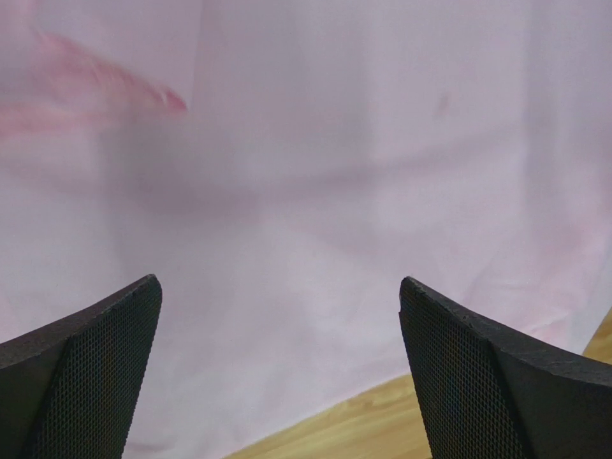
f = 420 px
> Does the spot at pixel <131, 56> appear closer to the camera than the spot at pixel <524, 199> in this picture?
yep
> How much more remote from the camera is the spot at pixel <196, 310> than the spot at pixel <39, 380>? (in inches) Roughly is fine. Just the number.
7
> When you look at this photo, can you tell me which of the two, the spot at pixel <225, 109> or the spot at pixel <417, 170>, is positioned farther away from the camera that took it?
spot at pixel <417, 170>
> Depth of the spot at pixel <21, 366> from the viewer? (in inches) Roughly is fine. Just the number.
3
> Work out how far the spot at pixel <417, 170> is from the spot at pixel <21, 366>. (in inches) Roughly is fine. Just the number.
9
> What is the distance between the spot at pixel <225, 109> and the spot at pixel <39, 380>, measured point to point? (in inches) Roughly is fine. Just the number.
7
